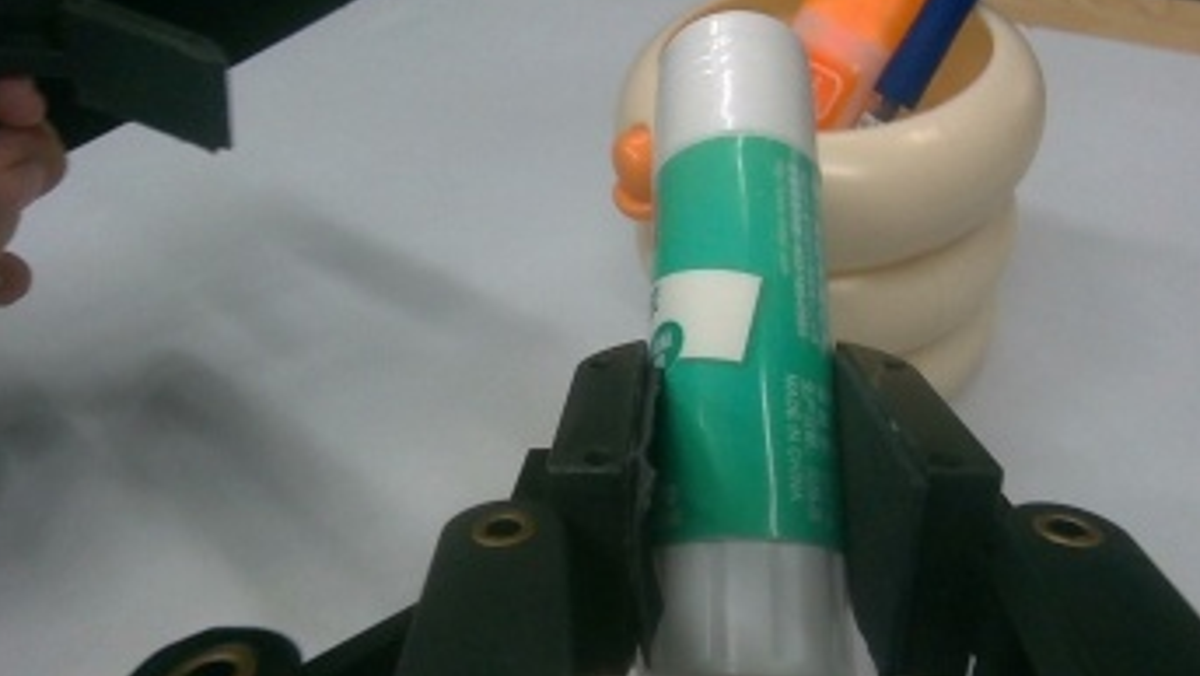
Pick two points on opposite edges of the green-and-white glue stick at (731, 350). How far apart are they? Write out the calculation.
Physical span ≈ 2.1 cm
Edges: (652, 350), (830, 350)
Apparent span = 830 − 652 = 178 px
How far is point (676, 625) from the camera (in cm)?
8.1
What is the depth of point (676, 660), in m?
0.081
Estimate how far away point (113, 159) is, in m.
0.402
